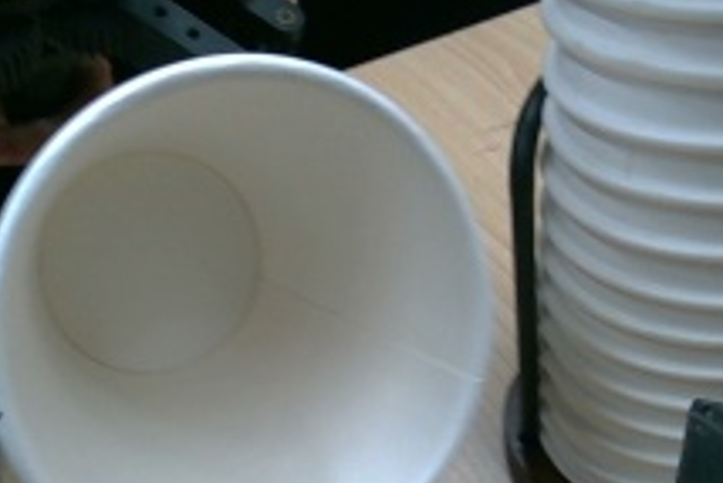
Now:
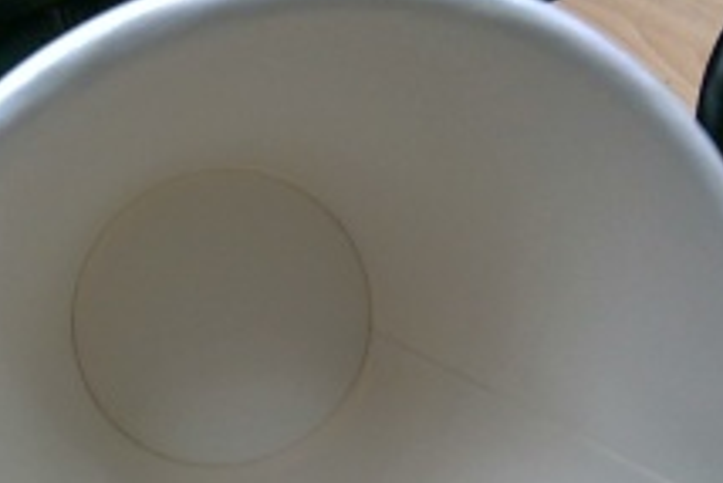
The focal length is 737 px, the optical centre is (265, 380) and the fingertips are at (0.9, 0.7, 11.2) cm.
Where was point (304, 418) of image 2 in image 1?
[212, 337]
